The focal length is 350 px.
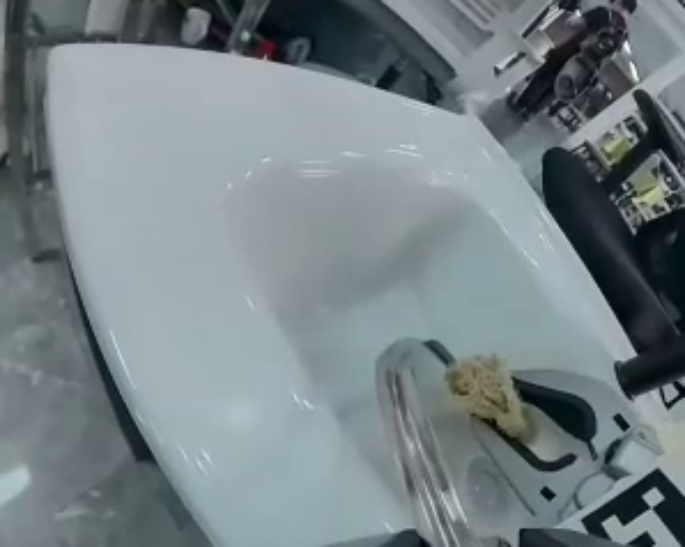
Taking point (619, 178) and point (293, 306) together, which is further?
point (619, 178)

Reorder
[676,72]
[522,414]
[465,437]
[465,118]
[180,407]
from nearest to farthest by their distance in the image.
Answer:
1. [180,407]
2. [522,414]
3. [465,437]
4. [465,118]
5. [676,72]

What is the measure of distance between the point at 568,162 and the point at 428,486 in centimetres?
81.9

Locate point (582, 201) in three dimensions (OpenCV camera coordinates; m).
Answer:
(0.451, -0.167, 0.581)

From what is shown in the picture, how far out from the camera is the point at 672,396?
0.733 m

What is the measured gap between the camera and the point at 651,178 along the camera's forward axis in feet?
8.731

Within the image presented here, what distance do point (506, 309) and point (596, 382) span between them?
0.114 meters

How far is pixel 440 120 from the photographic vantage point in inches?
13.43

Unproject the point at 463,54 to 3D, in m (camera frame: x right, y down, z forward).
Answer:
(0.247, -0.542, 0.773)

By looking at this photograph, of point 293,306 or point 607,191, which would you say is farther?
point 607,191

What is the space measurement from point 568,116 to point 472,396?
515.1 centimetres

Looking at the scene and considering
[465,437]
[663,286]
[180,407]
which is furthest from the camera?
[663,286]

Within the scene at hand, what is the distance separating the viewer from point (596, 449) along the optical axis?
150mm

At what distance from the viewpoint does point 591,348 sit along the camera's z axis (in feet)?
0.830

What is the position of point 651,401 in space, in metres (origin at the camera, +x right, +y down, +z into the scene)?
(0.309, 0.120, 0.241)

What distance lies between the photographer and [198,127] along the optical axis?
0.175 metres

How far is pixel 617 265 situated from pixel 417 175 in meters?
0.454

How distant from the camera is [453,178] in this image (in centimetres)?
29.2

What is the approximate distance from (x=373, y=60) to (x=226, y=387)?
1446 millimetres

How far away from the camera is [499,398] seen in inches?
8.17

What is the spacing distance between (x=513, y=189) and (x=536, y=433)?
25.2 cm

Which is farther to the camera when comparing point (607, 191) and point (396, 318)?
point (607, 191)

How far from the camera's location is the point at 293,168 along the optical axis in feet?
0.649
